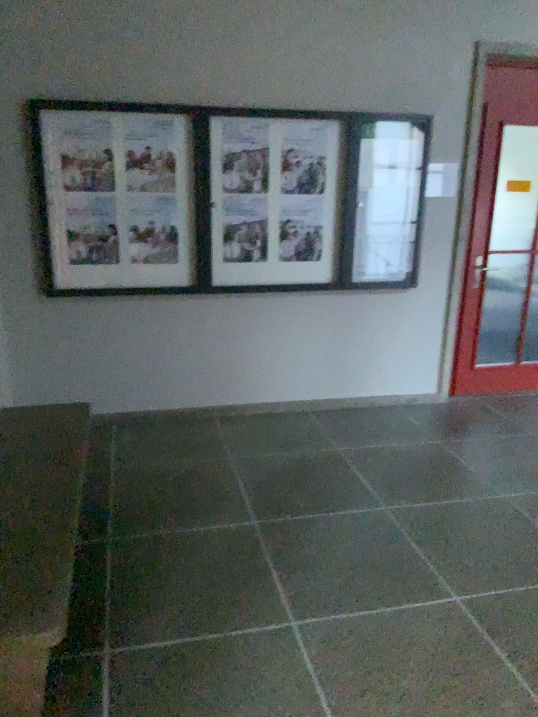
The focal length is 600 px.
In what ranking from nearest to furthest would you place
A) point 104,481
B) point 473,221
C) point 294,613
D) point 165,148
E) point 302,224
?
point 294,613 → point 104,481 → point 165,148 → point 302,224 → point 473,221

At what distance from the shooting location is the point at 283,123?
3756mm

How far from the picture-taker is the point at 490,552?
2691 millimetres

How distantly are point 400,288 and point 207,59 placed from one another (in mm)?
1962

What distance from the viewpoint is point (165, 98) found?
3.56 metres

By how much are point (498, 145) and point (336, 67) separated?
4.27 feet

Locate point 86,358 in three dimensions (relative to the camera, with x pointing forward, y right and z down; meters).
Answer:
(3.88, -1.17, 0.05)

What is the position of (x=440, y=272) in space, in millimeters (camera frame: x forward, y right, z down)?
(4285, 1229, -564)

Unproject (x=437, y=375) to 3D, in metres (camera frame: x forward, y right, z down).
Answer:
(4.50, 1.27, 0.19)

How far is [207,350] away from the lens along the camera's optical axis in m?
4.07

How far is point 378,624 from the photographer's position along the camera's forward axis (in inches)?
88.3

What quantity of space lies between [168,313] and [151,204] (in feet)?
2.31

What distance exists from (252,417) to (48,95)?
2349 mm

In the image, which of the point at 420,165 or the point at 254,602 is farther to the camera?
the point at 420,165

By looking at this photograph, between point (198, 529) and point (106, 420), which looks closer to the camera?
point (198, 529)

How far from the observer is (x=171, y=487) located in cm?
320

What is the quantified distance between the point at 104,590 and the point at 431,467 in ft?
6.42

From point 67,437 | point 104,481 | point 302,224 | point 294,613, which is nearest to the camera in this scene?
point 294,613

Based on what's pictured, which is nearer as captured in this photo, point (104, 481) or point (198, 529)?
point (198, 529)

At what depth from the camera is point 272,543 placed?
273cm

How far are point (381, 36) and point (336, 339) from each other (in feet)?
6.43

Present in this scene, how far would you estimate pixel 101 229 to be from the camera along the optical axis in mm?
3684

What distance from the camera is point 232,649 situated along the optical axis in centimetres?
211
